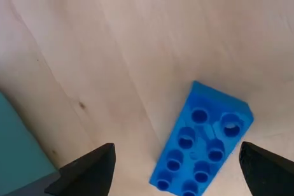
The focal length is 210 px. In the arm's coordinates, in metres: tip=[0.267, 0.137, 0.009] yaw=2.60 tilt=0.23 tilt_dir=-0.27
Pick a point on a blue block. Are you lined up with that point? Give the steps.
Blue block: at (201, 142)
Spot straight below the gripper: (184, 143)
Gap right in the image: about 0.010 m
Gap up in the image: about 0.001 m
Image right, in the arm's axes = (cos(yaw), sin(yaw)) = (cos(2.60), sin(2.60)) = (-0.857, 0.516)
Image up, in the arm's axes = (-sin(yaw), cos(yaw)) = (-0.516, -0.857)
Move = gap right * image right + gap up * image up = 0.010 * (-0.857, 0.516) + 0.001 * (-0.516, -0.857) = (-0.009, 0.004) m
Goal = tip + move = (0.267, 0.137) + (-0.009, 0.004) = (0.258, 0.141) m
Length of the move = sqrt((-0.009)^2 + 0.004^2) = 0.010 m
Lined up (within 0.02 m)? 0.010 < 0.02, so yes
